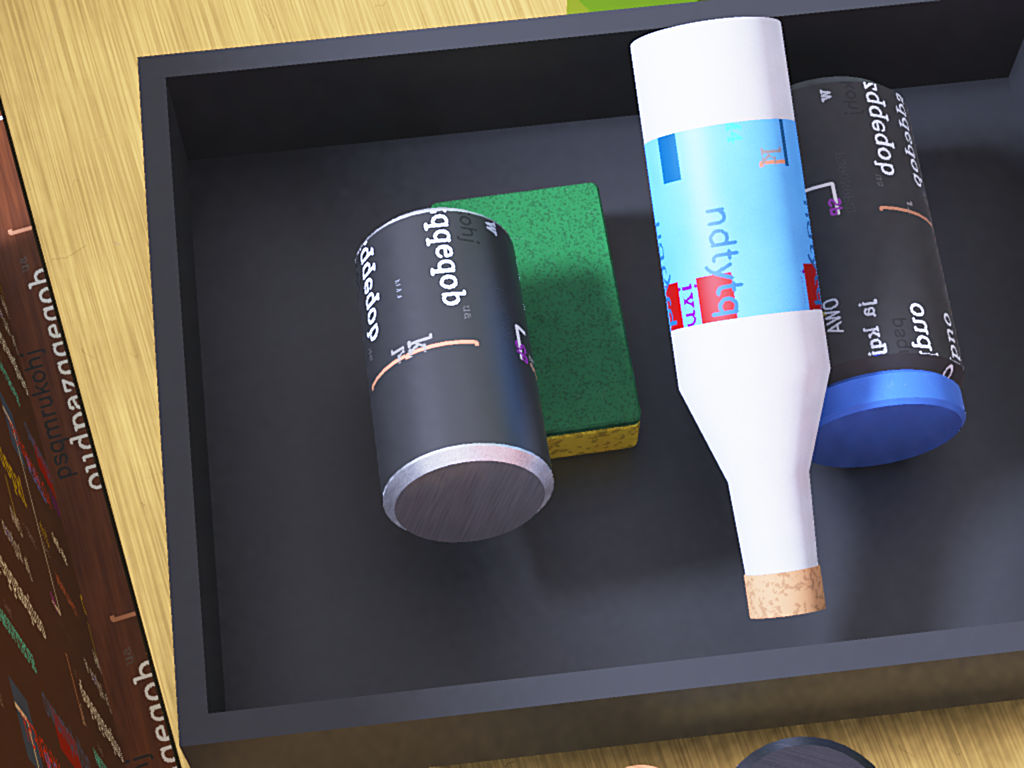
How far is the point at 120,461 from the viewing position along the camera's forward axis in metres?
0.97

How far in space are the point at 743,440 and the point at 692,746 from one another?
13.4cm

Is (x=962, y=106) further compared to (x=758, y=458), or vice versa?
(x=962, y=106)

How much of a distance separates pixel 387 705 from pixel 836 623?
7.97 inches

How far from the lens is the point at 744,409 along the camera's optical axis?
86.9cm

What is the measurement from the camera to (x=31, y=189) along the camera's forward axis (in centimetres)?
101.8

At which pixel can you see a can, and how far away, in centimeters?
(451,377), 85.7 centimeters

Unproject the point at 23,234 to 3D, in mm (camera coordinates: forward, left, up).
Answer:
(2028, 438, 134)

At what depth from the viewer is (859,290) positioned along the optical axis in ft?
2.99

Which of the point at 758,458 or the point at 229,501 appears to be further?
the point at 229,501

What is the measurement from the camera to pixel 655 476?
96.1cm

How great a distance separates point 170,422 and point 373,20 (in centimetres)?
25.5

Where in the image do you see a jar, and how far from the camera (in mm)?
(875,278), 914 mm

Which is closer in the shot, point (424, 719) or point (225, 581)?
point (424, 719)

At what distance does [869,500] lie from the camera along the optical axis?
95.7 centimetres

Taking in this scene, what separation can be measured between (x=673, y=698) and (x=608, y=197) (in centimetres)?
25.6

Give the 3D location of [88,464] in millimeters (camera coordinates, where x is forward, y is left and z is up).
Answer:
(1940, 363, -69)

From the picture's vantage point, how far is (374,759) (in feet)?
2.92

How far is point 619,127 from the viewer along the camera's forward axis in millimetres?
1029
